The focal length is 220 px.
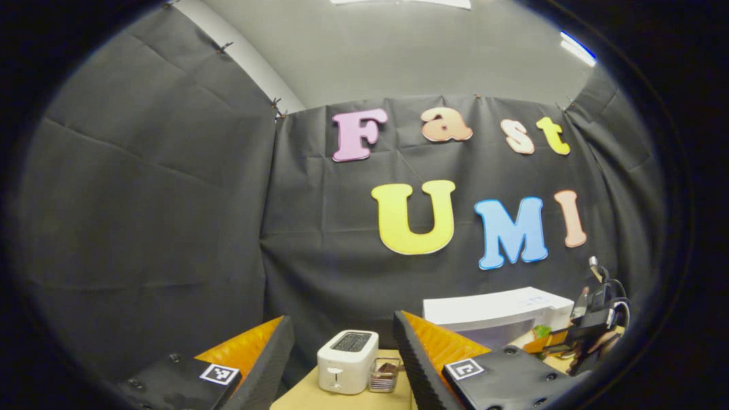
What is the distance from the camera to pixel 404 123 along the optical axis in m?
1.06

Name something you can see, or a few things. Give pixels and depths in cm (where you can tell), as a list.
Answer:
- white toaster [348, 360]: 39.6 cm
- microwave [494, 309]: 45.6 cm
- small glass holder [384, 375]

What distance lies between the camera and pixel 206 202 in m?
0.60

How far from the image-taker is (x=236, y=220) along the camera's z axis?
0.73 metres

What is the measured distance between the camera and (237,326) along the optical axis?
578 millimetres

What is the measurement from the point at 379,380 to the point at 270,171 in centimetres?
108.6

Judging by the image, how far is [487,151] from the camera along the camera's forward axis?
908 mm

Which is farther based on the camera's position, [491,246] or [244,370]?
[491,246]

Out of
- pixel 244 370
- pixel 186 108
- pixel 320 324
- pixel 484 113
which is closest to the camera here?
pixel 244 370

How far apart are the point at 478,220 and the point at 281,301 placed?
0.92 m

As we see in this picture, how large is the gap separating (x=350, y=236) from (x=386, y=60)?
223.5cm

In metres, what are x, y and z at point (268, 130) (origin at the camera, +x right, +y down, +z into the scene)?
(-0.515, -0.476, 1.047)

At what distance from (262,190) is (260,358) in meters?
0.96

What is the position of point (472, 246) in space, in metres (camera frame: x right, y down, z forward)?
(0.435, 0.176, 0.776)

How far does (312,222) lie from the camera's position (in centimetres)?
88.8

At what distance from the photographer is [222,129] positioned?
2.336 ft

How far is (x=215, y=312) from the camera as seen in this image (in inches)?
20.24
